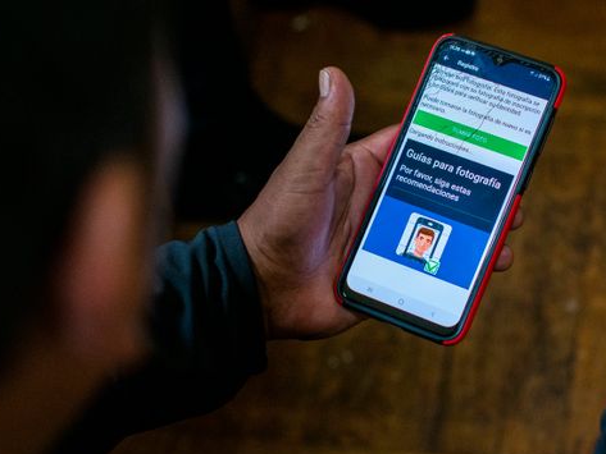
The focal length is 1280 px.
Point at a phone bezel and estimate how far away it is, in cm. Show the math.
Location: (497, 229)
Opposite edges: (400, 326), (515, 53)
Size in the image = sqrt((515 - 400)**2 + (326 - 53)**2) = 296 px
True size ~ 15.3 cm
Distance = focal length * true size / size in the image = 1280 * 15.3 / 296 = 66.2 cm
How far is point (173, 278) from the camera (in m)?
0.62
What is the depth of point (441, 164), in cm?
66.2
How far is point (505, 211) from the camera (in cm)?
65.7
